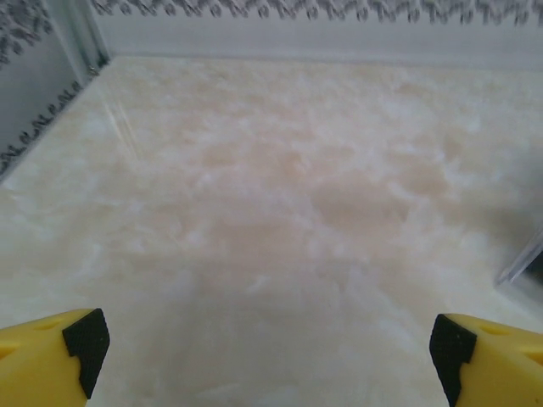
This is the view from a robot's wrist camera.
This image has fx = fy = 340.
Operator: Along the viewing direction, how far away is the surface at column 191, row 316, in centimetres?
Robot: 20.0 centimetres
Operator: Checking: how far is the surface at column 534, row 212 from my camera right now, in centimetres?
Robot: 24.5 centimetres
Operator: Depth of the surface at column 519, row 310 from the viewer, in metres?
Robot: 0.197 metres
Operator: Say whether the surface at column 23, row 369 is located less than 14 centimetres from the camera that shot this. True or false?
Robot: true
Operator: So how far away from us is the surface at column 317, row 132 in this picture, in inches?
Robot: 12.4 inches
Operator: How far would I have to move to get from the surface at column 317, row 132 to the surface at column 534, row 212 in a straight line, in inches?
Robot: 7.2 inches
